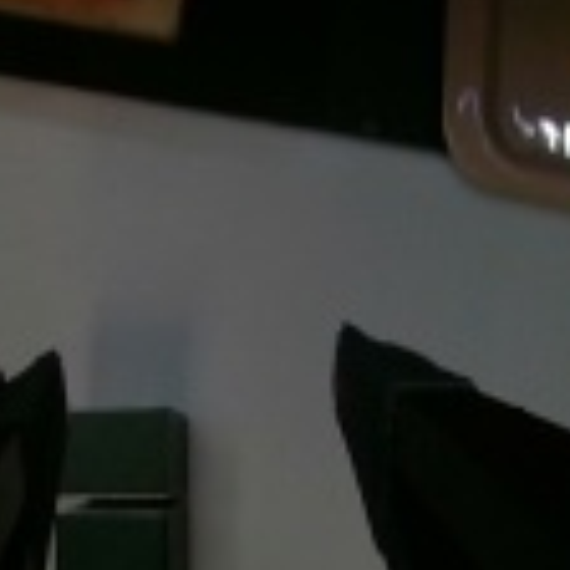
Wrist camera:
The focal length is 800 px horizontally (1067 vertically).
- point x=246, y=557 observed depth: 27.6 centimetres
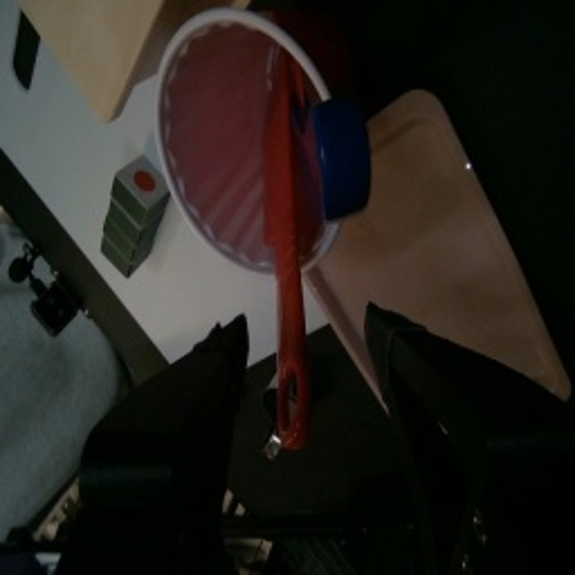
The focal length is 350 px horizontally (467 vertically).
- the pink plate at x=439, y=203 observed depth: 25.1 centimetres
